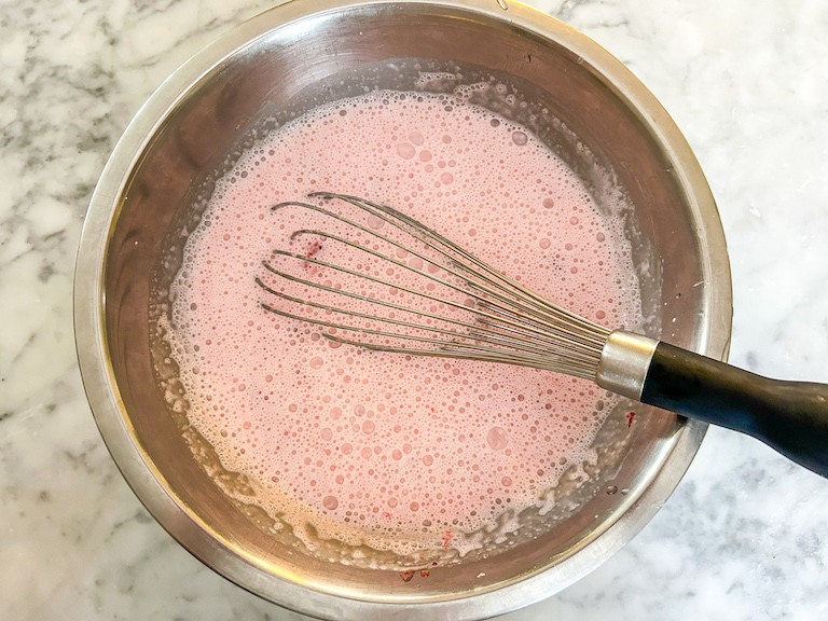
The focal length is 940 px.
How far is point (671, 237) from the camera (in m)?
0.379
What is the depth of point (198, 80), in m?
0.375
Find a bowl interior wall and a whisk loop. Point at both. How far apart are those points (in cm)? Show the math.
Bowl interior wall: pixel (295, 82), depth ≈ 41.2 cm
Whisk loop: pixel (475, 279), depth ≈ 40.5 cm
Offset in the image plane ≈ 11.6 cm
Depth offset = 41.2 - 40.5 = 0.7 cm
Total distance = √(offset in the image plane² + depth offset²) = √(11.6² + 0.7²) = 11.6 cm
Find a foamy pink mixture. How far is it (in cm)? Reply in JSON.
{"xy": [394, 403], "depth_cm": 39.9}
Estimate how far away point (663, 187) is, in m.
0.376
